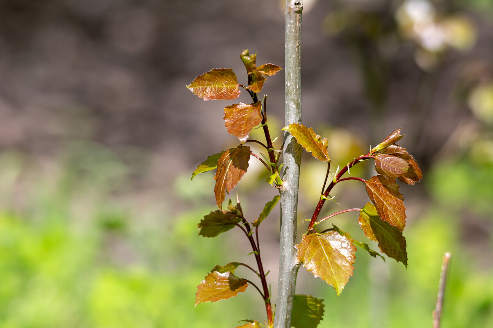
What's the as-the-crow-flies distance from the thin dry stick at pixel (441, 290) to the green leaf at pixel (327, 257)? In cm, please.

14.8 centimeters

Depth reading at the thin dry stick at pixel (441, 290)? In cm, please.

54.8 centimeters

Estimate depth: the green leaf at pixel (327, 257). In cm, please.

46.4 centimeters

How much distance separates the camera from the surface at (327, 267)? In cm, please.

45.9 centimeters

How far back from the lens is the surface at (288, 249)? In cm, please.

48.7 centimeters

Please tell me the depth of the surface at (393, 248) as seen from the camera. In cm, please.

48.1 centimeters

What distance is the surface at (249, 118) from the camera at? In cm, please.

46.2 centimeters

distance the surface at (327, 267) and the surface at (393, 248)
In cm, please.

6.0 centimeters

